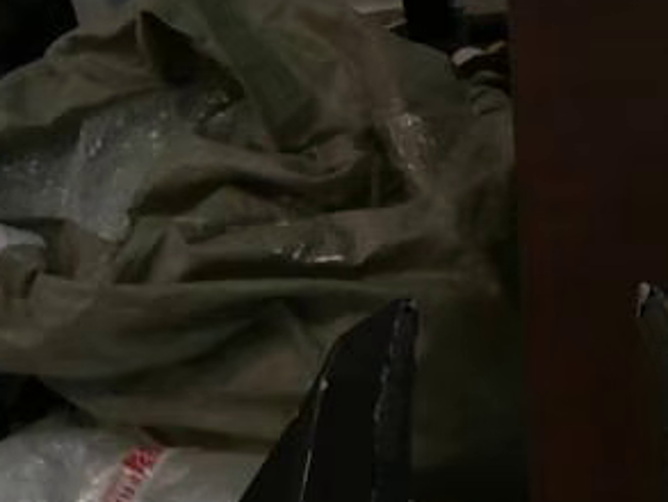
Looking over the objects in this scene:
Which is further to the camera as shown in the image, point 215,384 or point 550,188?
point 215,384

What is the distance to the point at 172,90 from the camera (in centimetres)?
100.2

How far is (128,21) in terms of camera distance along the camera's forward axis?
98.9 centimetres

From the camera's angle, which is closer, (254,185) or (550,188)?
(550,188)

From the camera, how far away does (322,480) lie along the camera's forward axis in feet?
0.258

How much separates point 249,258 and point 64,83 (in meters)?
0.345

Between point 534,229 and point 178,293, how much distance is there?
1.685 ft

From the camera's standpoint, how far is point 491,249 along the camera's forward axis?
0.849 meters

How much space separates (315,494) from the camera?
78 mm

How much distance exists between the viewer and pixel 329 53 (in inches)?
38.49

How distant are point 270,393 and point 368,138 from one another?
0.263 m

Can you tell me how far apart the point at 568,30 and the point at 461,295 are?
45.2 cm

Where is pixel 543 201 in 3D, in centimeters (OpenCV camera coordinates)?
(7.5, -1.7, 32.5)

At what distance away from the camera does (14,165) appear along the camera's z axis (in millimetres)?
984

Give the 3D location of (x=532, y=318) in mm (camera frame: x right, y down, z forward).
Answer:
(62, 21, 289)

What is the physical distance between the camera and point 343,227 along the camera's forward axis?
2.707 feet

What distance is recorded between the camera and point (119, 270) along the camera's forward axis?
814 millimetres

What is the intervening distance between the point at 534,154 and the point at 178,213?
578mm

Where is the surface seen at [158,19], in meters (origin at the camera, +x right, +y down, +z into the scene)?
(-0.173, -0.231, 0.945)

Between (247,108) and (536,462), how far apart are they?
755 millimetres
